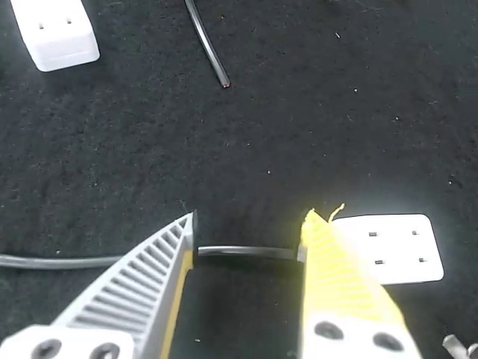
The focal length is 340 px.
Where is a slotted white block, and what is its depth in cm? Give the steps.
Position in the image: (392, 248)
Endpoints: (387, 215), (391, 284)
Apparent span = √((391 − 387)² + (284 − 215)²) = 69 px
Physical span ≈ 3.0 cm
Distance = focal length × physical span ÷ apparent span = 340 × 3.0 ÷ 69 = 14.8 cm
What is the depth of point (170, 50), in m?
0.191
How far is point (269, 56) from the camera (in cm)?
20.2
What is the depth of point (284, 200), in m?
0.168
